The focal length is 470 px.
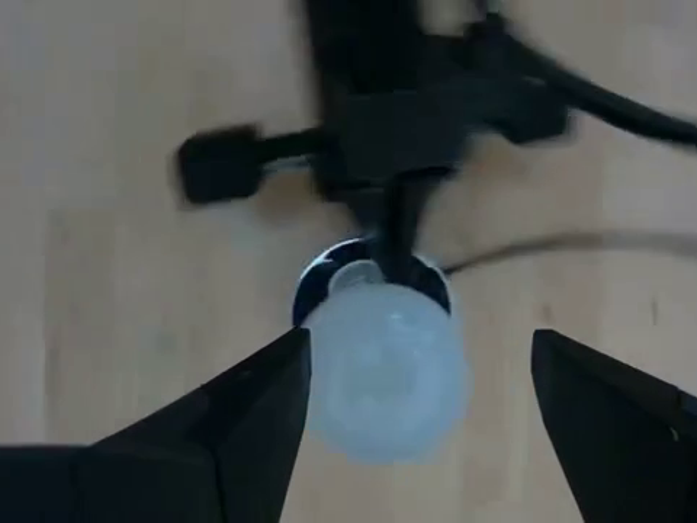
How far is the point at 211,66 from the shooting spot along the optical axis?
298 mm

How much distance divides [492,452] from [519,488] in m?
0.030

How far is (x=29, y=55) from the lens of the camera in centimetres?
30.1

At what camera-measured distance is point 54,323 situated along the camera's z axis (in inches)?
11.75

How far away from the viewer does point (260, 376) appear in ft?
0.265

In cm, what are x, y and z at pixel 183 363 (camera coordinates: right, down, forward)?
(-10.2, 6.3, 29.7)

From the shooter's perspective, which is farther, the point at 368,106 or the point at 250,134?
the point at 250,134

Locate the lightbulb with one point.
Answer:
[385,369]

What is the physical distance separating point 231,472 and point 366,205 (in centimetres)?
17.5

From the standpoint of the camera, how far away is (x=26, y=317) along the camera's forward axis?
29.9 cm

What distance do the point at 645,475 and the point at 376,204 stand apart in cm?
17.8

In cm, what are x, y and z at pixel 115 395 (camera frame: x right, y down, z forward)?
(-14.4, 8.3, 29.8)

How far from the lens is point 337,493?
0.297 m

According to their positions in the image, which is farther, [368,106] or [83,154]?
[83,154]

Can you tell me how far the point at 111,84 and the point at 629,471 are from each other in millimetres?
330

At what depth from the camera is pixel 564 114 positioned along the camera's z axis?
219 mm

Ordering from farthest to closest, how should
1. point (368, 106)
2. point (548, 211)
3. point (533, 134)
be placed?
point (548, 211)
point (533, 134)
point (368, 106)

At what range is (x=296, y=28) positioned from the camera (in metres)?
0.296
